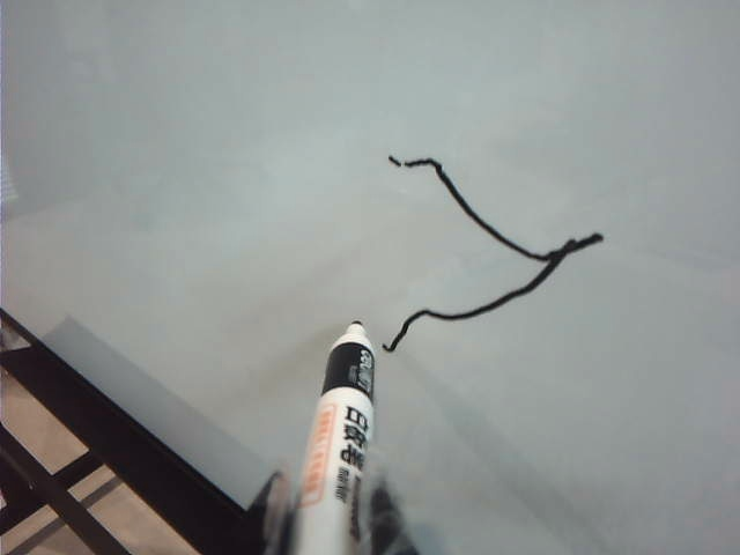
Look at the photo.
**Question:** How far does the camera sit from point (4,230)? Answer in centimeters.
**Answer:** 42.8 centimeters.

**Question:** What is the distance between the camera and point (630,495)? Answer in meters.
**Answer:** 0.165 meters.

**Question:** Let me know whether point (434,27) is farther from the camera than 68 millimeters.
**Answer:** Yep.

